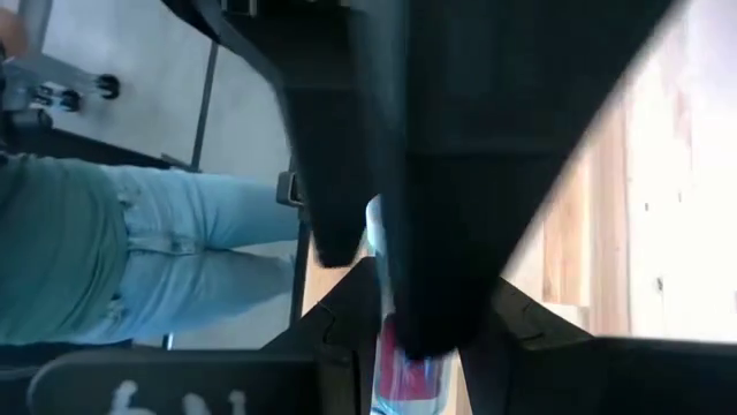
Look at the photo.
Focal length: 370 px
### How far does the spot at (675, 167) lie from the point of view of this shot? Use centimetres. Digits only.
35.9

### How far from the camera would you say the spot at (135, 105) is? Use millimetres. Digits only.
2468

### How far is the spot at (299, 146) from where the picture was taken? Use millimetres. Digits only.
99

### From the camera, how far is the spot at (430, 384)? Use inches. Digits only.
3.7

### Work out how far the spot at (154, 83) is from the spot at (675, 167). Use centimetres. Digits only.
278.9

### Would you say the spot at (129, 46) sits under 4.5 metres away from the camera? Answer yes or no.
Yes.

